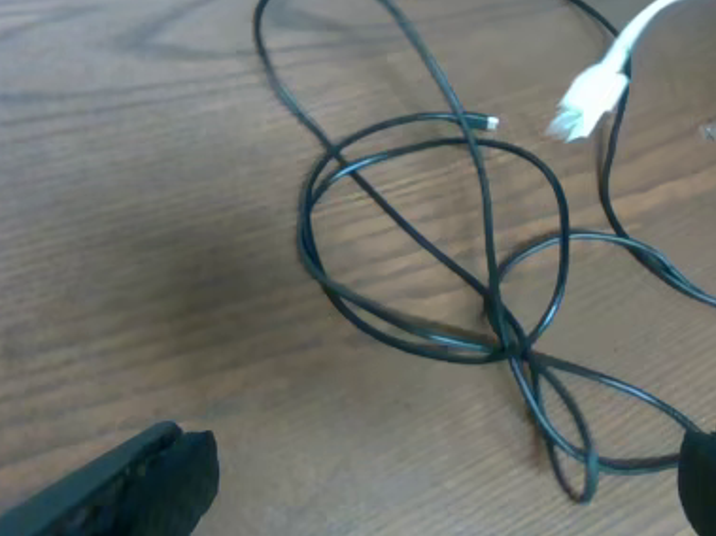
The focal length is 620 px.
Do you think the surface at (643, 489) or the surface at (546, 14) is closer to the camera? surface at (643, 489)
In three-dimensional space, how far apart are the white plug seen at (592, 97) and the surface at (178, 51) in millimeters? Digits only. 288
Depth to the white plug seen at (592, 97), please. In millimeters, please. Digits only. 429
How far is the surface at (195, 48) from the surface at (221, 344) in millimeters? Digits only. 205
